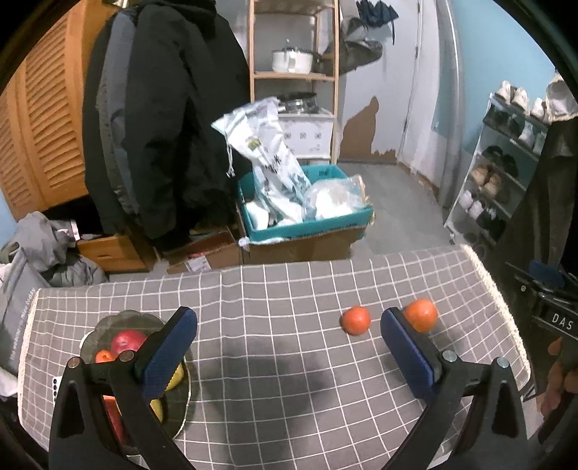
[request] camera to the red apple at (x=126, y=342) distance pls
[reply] That's 24.2 cm.
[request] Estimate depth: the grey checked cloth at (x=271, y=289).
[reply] Estimated at 37.5 cm.
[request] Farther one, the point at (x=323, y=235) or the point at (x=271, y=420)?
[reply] The point at (x=323, y=235) is the farther one.
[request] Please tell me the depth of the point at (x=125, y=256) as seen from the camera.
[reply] I'd estimate 72.9 cm.
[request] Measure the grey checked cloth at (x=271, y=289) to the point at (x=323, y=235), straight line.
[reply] Straight line: 26.6 cm.
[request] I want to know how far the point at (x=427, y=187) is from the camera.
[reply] Around 149.2 cm.
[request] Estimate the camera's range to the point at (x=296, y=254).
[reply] The depth is 61.5 cm.
